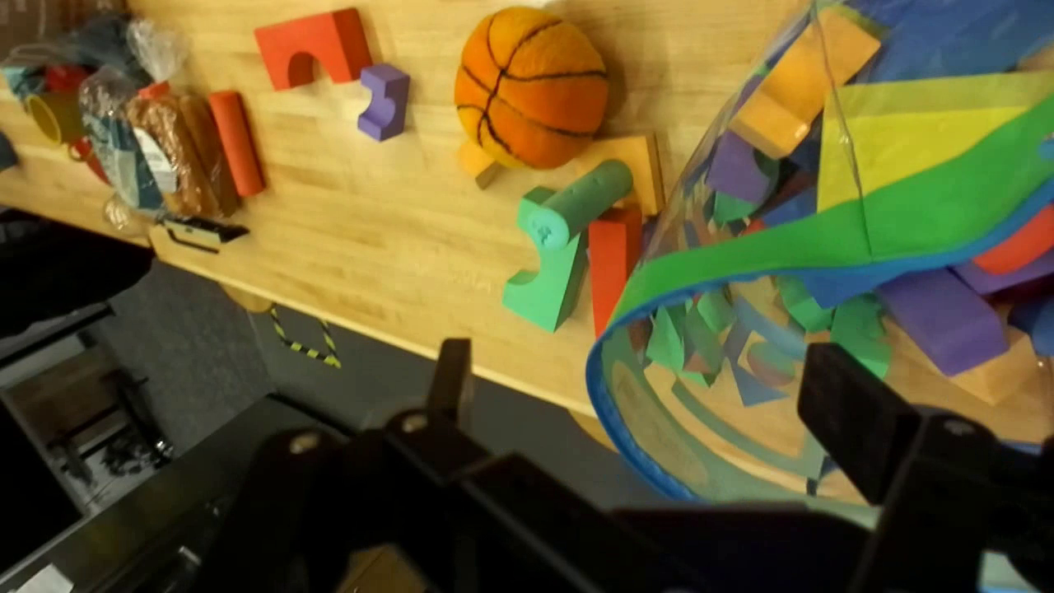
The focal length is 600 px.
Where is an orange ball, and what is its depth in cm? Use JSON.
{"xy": [532, 72], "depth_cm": 47.7}
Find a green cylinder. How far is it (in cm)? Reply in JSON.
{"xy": [576, 204], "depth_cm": 48.3}
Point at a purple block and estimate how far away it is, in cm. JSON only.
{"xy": [939, 310], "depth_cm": 36.3}
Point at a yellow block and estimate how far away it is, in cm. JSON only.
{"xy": [916, 120], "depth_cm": 30.2}
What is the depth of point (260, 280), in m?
1.100
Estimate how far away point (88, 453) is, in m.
4.937
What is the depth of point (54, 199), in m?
1.491
